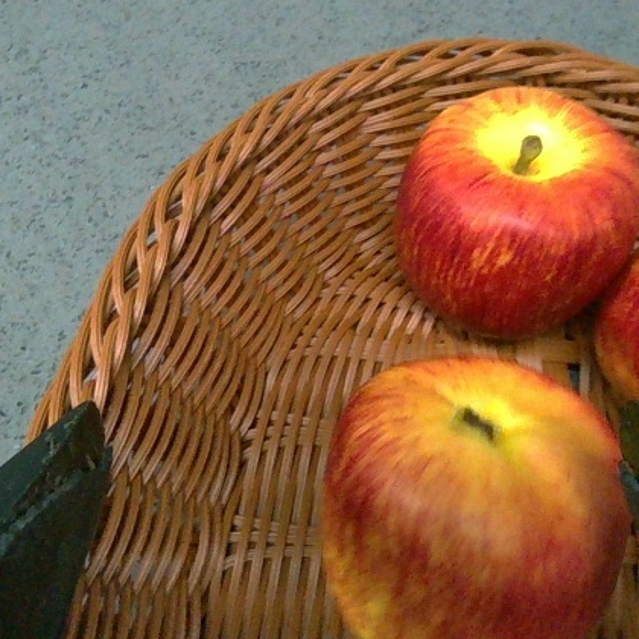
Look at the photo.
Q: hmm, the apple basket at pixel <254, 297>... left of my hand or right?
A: Looks like left.
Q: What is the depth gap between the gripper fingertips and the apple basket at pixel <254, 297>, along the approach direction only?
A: Approximately 3.5 in.
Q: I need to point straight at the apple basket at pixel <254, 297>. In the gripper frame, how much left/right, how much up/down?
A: Go 0.9 in to the left and 1.3 in down.
